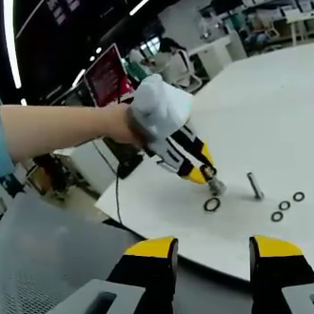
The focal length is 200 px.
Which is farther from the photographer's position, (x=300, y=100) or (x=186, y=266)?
(x=300, y=100)

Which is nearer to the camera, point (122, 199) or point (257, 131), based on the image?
point (257, 131)

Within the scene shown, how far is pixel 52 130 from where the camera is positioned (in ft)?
0.906

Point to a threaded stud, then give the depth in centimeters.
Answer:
[215, 185], 37.3 centimeters

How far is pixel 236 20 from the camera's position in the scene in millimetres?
3236

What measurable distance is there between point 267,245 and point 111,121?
0.273m

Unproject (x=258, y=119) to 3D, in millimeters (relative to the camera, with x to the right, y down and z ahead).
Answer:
(276, -104, 497)

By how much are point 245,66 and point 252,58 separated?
0.539 ft

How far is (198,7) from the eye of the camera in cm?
341.1

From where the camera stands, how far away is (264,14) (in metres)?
2.813

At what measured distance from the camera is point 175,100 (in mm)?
251

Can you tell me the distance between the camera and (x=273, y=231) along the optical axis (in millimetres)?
245

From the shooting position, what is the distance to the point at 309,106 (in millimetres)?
399

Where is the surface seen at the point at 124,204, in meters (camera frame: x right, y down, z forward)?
(-0.093, 0.134, 0.553)

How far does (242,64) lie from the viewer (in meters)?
1.052

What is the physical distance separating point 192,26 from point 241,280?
4.708 m

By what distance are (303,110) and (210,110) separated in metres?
0.367
